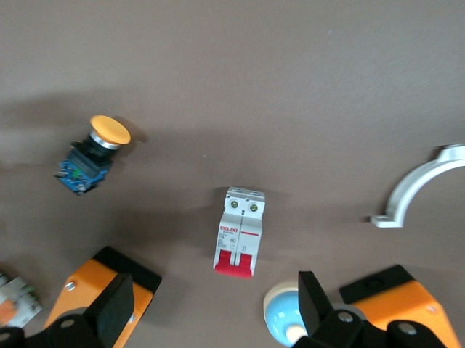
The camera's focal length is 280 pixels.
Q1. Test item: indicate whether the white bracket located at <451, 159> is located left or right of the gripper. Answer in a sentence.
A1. Horizontally, the white bracket located at <451, 159> is offset from the gripper to the right.

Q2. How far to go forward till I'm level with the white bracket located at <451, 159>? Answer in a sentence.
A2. The approach-axis offset between the TCP and the white bracket located at <451, 159> is 97 mm.

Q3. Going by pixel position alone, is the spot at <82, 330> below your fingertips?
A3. Yes.

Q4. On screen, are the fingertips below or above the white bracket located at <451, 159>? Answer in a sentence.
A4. The fingertips appear below the white bracket located at <451, 159> in the image.

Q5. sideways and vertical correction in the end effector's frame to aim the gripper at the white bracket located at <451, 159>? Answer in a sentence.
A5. The sideways and vertical offset from the gripper's axis to the white bracket located at <451, 159> is 211 mm to the right and 63 mm up.

